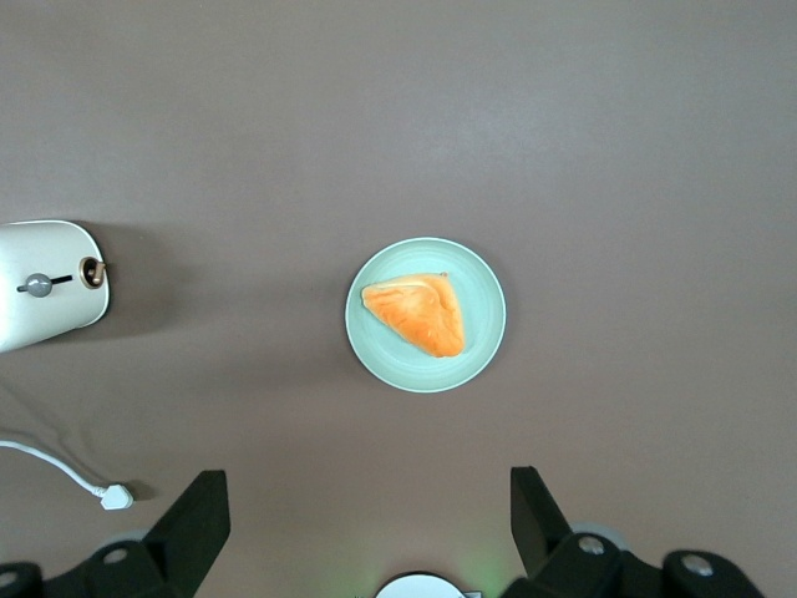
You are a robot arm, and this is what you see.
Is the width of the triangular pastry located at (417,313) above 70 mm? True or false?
true
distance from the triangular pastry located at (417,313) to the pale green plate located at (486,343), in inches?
It's about 4.1 in.
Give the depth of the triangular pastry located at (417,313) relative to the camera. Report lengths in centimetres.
The triangular pastry located at (417,313) sits about 58.1 cm away.
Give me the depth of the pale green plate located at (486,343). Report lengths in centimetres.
61.9 cm from the camera.
